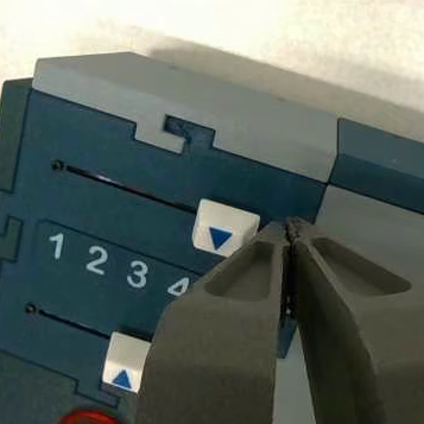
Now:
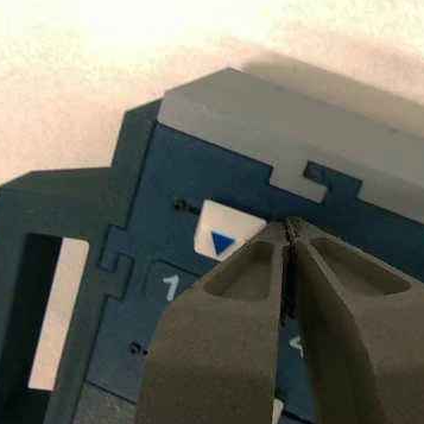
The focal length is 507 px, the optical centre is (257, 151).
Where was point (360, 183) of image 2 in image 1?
[214, 132]
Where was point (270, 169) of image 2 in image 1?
[134, 125]
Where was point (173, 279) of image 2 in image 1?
[59, 237]
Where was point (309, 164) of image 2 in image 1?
[167, 118]
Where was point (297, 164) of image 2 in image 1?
[157, 118]
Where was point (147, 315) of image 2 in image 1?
[39, 274]
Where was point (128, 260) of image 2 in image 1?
[17, 222]
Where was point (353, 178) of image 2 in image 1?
[208, 129]
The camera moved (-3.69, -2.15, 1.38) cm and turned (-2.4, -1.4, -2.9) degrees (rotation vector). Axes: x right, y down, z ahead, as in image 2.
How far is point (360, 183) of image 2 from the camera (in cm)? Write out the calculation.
Same point in image 1: (214, 132)
Lens distortion: small
Corrected for the turn = (214, 132) rotated by (2.4, 1.4, 2.9) degrees = (228, 109)
Parallax in x = 228 - 360 = -132 px
Pixels from centre = 228 - 257 = -29 px
Depth = (focal length · move right - pixels from centre · move ahead) / parallax = (507 · (-3.69) - (-29) · 1.38) / (-132) = (-1870.83 - (-40.02)) / (-132) = -1830.81 / (-132) = 13.9 cm
